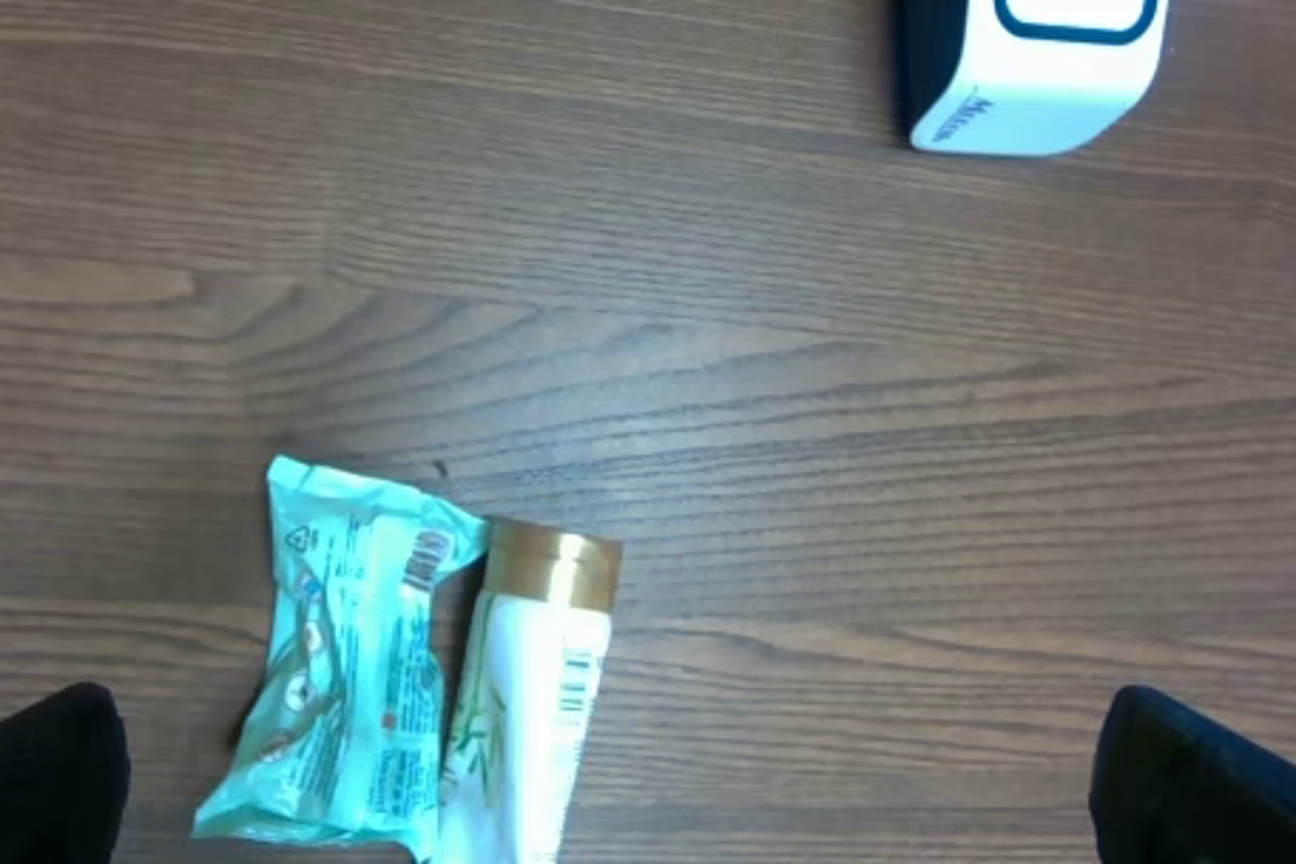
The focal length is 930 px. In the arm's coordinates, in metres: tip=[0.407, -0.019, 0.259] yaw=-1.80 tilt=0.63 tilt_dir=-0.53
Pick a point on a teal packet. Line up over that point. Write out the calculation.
Teal packet: at (328, 783)
Spot straight below the gripper: (449, 594)
Gap right in the picture ≈ -0.040 m
Gap up in the picture ≈ -0.060 m
Picture right, in the arm's axes = (cos(yaw), sin(yaw)) = (cos(-1.80), sin(-1.80)) = (-0.227, -0.974)
Picture up, in the arm's axes = (-sin(yaw), cos(yaw)) = (0.974, -0.227)
Move = gap right * picture right + gap up * picture up = -0.040 * (-0.227, -0.974) + (-0.060) * (0.974, -0.227) = (-0.049, 0.053) m
Goal = tip + move = (0.407, -0.019) + (-0.049, 0.053) = (0.358, 0.034) m
Distance to move = sqrt((-0.049)^2 + 0.053^2) = 0.072 m
Lined up before the move (within 0.02 m)? 0.072 >= 0.02, so no
